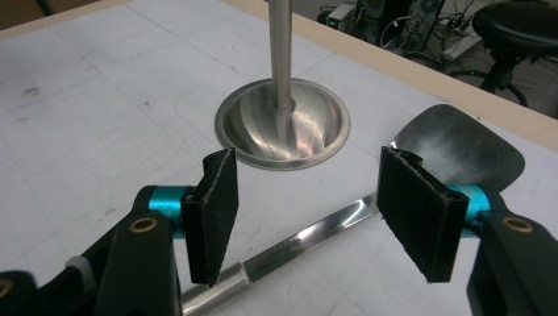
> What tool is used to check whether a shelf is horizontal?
A spirit level
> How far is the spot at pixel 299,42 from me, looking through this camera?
It's roughly 428 mm from the lens.
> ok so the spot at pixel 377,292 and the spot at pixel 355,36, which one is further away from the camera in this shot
I'd go with the spot at pixel 355,36.
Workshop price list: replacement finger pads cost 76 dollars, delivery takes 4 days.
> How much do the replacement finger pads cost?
The replacement finger pads cost 76 dollars.
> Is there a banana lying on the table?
No, there is no banana on the table.
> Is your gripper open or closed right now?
Your gripper is open.
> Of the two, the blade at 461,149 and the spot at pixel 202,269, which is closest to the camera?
Pretty sure it's the spot at pixel 202,269.
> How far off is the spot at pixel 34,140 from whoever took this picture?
Maybe 303 mm.
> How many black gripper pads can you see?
There are two black gripper pads.
